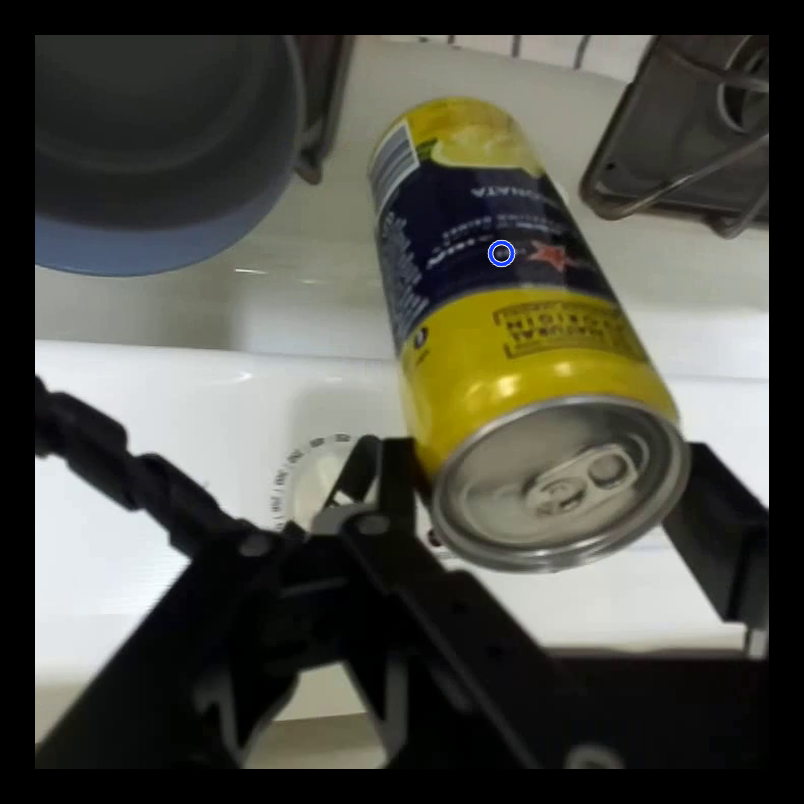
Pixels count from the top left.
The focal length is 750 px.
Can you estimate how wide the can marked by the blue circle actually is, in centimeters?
4.9
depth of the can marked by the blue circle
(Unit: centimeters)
16.3
